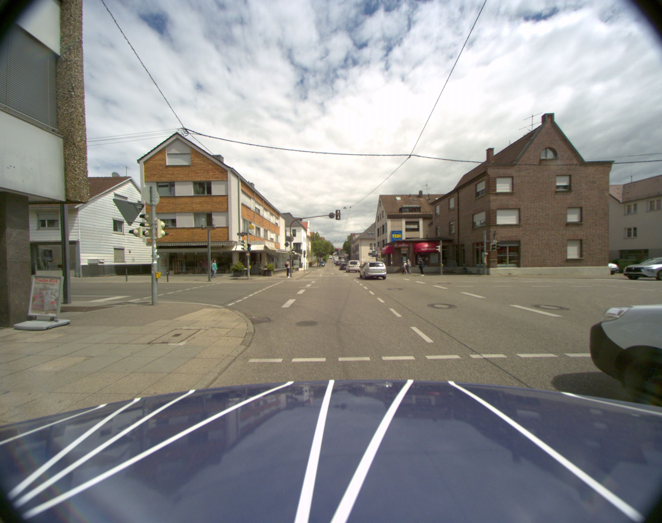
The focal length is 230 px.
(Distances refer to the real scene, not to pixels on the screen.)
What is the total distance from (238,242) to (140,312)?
1497cm

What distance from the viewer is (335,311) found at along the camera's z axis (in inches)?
301

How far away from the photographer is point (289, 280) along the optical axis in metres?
19.9

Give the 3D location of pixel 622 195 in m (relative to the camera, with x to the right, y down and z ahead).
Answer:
(34.11, -8.04, 27.36)

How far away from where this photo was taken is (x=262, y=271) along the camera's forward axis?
23745 millimetres

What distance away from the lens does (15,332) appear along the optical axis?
488 centimetres

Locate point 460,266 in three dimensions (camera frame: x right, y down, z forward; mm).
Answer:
(14609, 282, 26415)

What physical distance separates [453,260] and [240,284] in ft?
72.3

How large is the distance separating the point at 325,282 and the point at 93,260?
20.8m

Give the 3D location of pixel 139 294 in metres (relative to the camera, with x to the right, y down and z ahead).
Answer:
(-9.71, 1.50, 11.68)

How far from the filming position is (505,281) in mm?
16752

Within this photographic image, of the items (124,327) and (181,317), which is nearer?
(124,327)

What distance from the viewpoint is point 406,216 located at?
43.4 m

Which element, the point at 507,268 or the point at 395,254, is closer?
the point at 507,268

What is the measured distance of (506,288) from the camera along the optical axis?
1265 centimetres

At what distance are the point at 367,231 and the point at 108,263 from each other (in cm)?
5554

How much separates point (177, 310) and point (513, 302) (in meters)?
11.9

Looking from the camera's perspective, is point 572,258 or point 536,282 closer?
point 536,282

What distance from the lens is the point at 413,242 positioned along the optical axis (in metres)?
28.2

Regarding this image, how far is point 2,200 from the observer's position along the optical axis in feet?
15.8

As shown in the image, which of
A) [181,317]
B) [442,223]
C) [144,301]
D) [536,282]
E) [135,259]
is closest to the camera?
[181,317]

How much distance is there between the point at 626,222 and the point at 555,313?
3337 centimetres

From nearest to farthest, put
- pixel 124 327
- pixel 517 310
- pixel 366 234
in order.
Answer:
pixel 124 327, pixel 517 310, pixel 366 234
